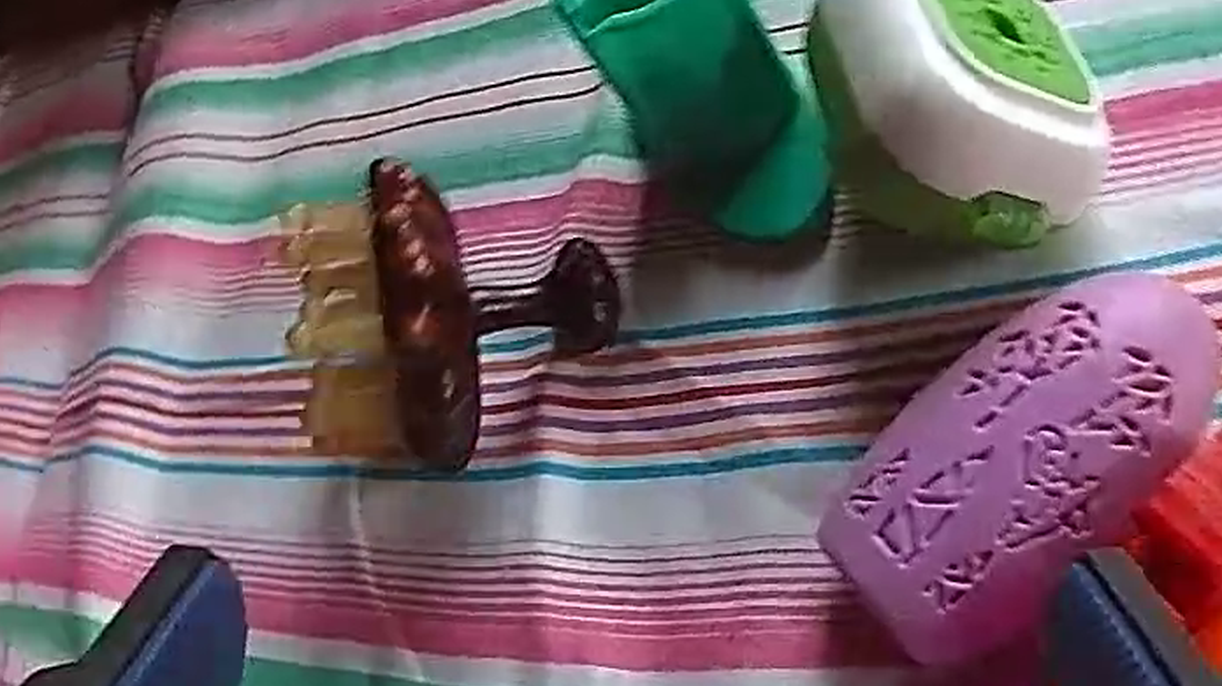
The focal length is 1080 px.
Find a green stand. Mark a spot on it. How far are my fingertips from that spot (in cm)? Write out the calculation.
Where the fingertips would meet: at (649, 542), depth ≈ 12.9 cm
Green stand: at (728, 125), depth ≈ 22.8 cm
Forward = object depth − fingertip depth = 22.8 − 12.9 = 9.9 cm
Right of the fingertips ≈ 1.8 cm
Down from the fingertips ≈ -6.2 cm
Total distance = √(forward² + right² + down²) = √(9.9² + 1.8² + (-6.2)²) = 11.8 cm
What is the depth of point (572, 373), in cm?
23.1
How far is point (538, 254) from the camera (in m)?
0.25
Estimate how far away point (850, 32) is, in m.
0.19
